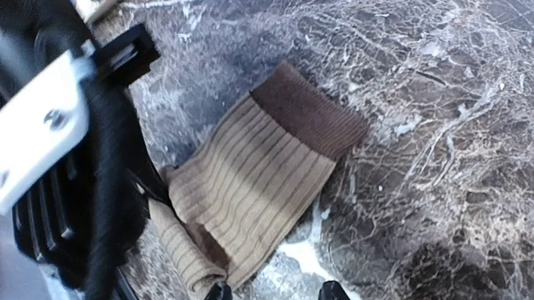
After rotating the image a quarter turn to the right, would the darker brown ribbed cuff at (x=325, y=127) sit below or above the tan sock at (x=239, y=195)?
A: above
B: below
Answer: B
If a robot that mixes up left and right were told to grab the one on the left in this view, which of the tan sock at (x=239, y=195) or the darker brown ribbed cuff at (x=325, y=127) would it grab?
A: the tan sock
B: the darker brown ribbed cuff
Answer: B
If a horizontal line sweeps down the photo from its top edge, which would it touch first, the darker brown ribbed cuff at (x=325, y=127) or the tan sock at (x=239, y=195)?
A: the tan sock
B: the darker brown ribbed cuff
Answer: B
